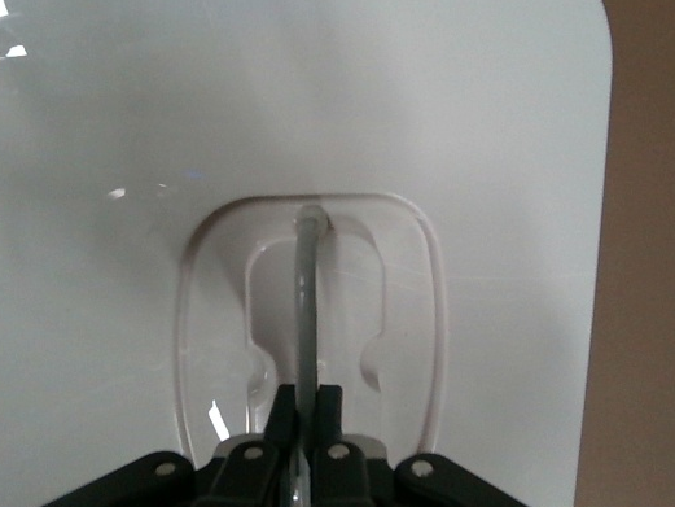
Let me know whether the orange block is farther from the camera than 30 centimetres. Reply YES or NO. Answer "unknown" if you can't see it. unknown
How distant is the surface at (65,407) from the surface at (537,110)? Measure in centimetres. 21.9
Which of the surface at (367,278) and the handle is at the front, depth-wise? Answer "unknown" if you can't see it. handle
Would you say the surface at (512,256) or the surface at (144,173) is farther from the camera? surface at (512,256)
